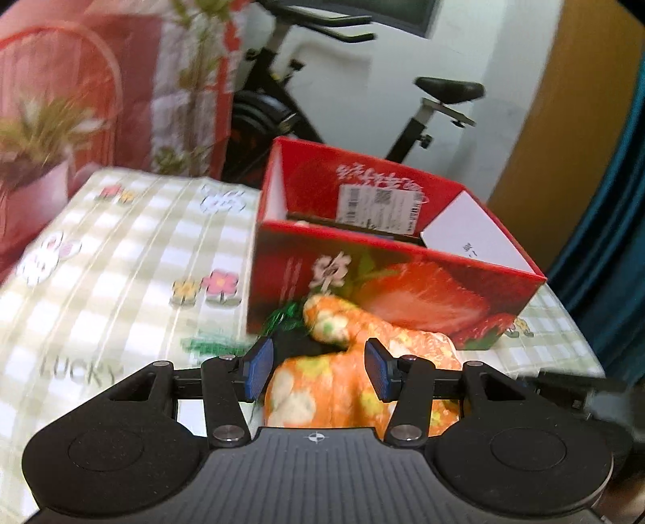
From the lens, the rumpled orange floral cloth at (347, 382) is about 178 mm away.
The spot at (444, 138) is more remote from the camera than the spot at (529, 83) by 542 mm.
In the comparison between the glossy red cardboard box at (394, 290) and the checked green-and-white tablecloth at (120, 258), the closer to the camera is the glossy red cardboard box.
